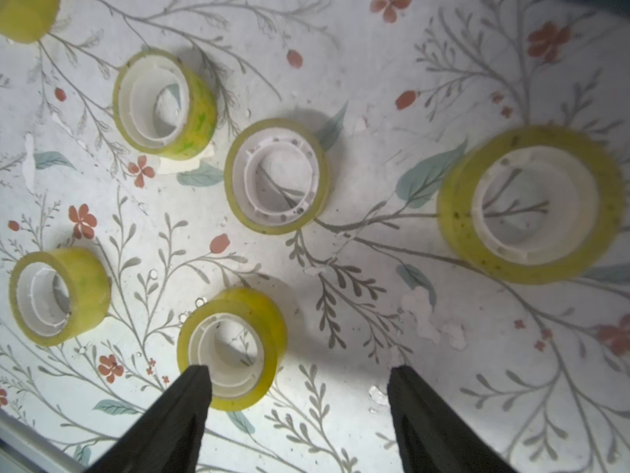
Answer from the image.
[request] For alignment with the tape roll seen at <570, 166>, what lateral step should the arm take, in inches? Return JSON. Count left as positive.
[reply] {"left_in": -3.4}
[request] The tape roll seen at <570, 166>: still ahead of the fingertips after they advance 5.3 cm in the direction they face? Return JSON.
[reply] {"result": false}
